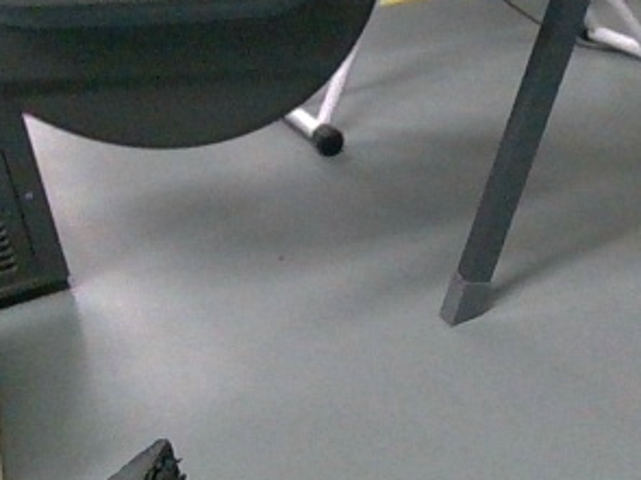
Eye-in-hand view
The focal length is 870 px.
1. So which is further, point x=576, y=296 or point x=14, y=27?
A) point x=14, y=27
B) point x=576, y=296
B
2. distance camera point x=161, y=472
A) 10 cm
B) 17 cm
A
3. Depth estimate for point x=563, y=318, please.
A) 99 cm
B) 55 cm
A
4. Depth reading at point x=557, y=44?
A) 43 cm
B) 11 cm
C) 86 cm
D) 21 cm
C
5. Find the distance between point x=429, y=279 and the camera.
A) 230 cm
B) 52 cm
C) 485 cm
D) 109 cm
D
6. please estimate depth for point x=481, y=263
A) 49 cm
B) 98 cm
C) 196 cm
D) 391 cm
B
